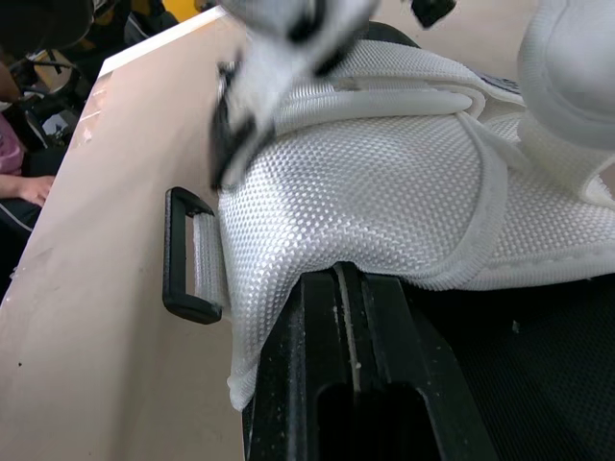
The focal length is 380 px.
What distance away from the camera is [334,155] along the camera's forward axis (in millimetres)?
92

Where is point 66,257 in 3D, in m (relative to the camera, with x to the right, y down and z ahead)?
(-0.142, 0.015, 0.219)

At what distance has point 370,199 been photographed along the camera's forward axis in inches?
3.27

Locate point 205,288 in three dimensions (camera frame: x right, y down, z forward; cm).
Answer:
(-2.8, 1.5, 10.2)

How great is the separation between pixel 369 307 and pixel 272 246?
28mm

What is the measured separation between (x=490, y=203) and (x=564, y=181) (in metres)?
0.019

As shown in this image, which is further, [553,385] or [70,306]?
[70,306]

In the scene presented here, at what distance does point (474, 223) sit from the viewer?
85mm

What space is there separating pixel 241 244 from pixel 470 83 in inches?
3.14

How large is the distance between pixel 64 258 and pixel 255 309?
7.37 inches

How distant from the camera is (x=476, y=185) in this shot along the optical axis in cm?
9.0

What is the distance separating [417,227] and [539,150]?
41 millimetres

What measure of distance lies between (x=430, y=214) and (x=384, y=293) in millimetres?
25

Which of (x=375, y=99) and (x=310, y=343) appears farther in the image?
(x=375, y=99)

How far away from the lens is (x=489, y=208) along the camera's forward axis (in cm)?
8.7

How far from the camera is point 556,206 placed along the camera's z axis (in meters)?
0.088

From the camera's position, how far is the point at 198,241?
0.113 meters

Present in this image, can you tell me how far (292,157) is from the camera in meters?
0.092

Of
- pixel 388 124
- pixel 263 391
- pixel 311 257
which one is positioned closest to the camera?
pixel 263 391

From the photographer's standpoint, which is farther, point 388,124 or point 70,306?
point 70,306

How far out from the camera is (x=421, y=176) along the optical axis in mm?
89

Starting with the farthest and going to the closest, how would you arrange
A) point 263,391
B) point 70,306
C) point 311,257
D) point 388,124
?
point 70,306 > point 388,124 > point 311,257 > point 263,391

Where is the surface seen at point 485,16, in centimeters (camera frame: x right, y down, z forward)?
(11.8, -14.4, 24.9)
